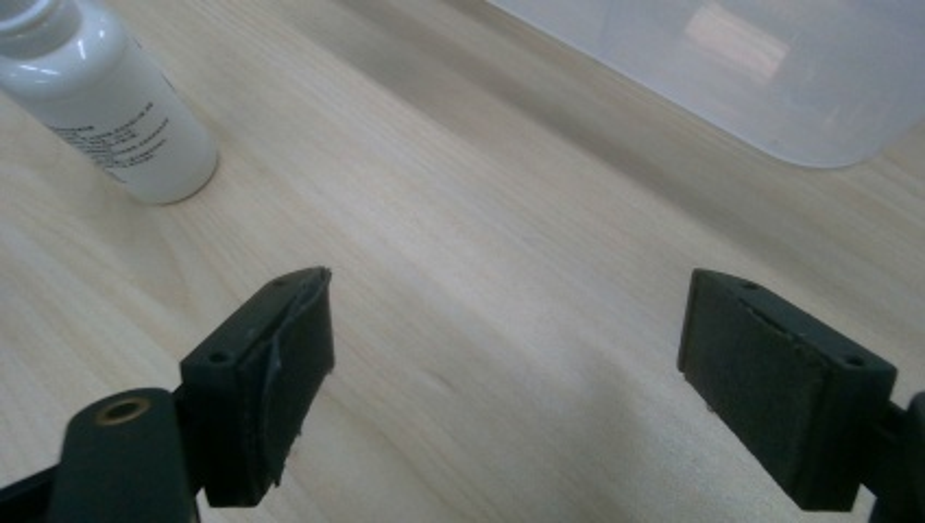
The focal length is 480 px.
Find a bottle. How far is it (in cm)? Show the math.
Location: (121, 103)
Edges: (64, 141), (140, 45)
Apparent size = √((140 − 64)² + (141 − 45)²) = 122 px
Real size ≈ 3.1 cm
Depth = focal length × real size / apparent size = 480 × 3.1 / 122 = 12.2 cm
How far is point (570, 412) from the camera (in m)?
0.12
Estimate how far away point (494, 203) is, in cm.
14.8
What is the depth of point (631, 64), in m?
0.17
